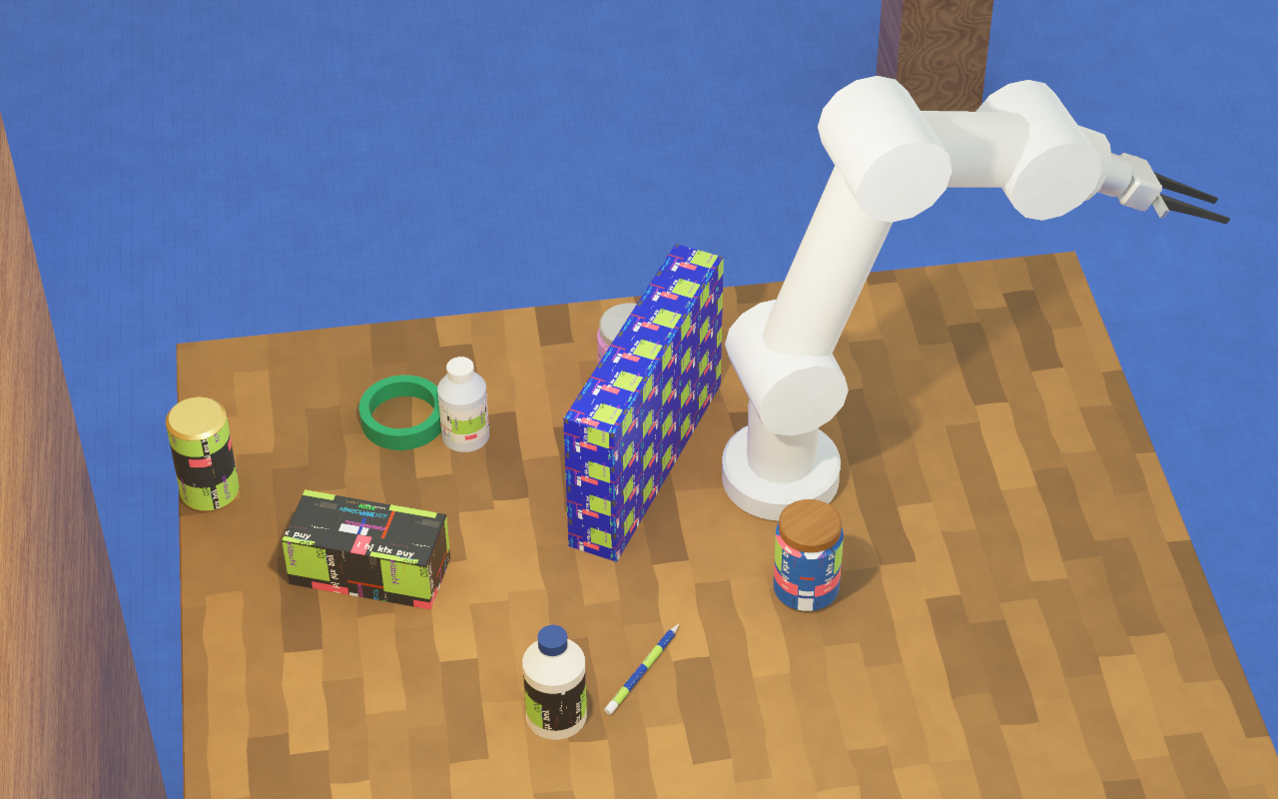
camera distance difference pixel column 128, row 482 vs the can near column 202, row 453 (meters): 1.38
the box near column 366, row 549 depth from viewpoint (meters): 2.61
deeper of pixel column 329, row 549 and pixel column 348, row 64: pixel column 348, row 64
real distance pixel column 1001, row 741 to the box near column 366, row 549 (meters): 0.69
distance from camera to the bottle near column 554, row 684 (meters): 2.46
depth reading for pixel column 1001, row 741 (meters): 2.52
